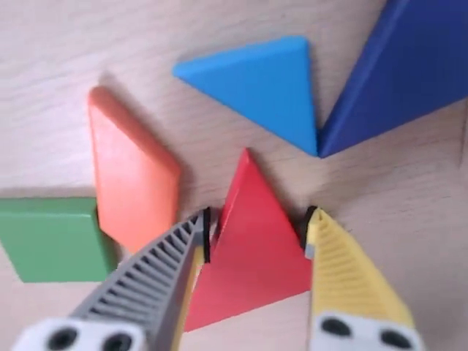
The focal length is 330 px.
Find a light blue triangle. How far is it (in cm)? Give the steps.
Position in the image: (259, 83)
Edges: (242, 115), (287, 37)
Span in the image = sqrt((287 - 242)^2 + (115 - 37)^2) = 90 px
Actual span ≈ 2.2 cm
Depth = focal length * actual span / span in the image = 330 * 2.2 / 90 = 8.1 cm
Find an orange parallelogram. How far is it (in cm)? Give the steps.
Position in the image: (132, 176)
Edges: (93, 171), (179, 164)
Span in the image = sqrt((179 - 93)^2 + (171 - 164)^2) = 86 px
Actual span ≈ 2.5 cm
Depth = focal length * actual span / span in the image = 330 * 2.5 / 86 = 9.6 cm
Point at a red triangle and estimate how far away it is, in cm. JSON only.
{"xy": [252, 264], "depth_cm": 12.5}
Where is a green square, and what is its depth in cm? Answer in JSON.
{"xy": [47, 237], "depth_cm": 11.1}
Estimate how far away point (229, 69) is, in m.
0.08
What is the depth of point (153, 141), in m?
0.10
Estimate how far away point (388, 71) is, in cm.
8.2
